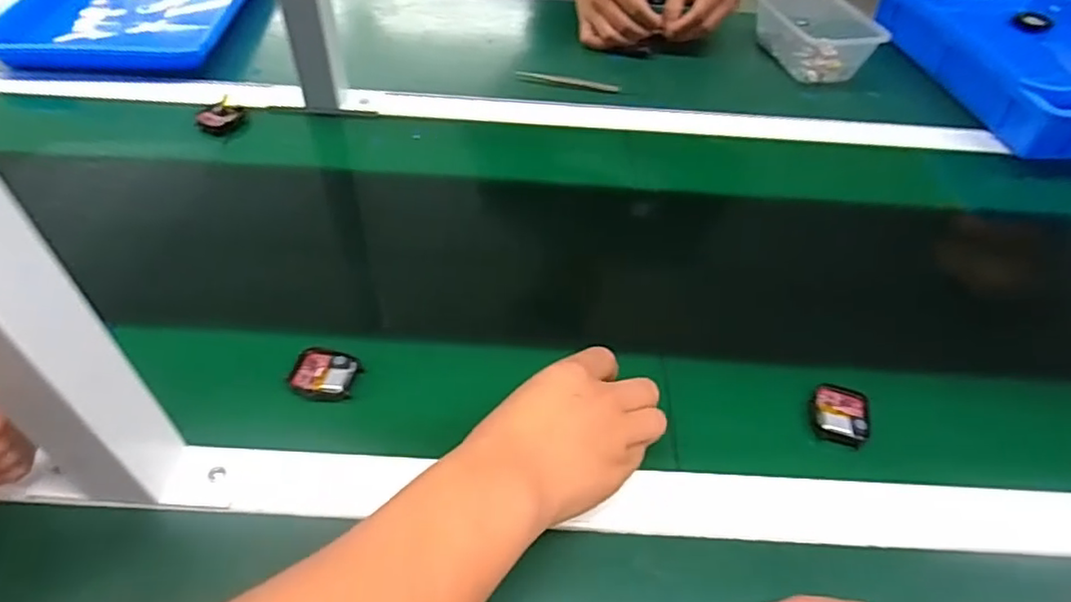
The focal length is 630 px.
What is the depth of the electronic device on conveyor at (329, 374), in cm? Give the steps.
Opposite edges: (289, 372), (362, 372)
Real size ≈ 5.1 cm
Apparent size = 362 − 289 = 73 px
Depth = focal length × real size ÷ apparent size = 630 × 5.1 ÷ 73 = 44.0 cm
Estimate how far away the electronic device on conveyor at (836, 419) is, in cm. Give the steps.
Opposite edges: (840, 386), (840, 443)
Real size ≈ 4.0 cm
Apparent size = 443 − 386 = 57 px
Depth = focal length × real size ÷ apparent size = 630 × 4.0 ÷ 57 = 44.2 cm
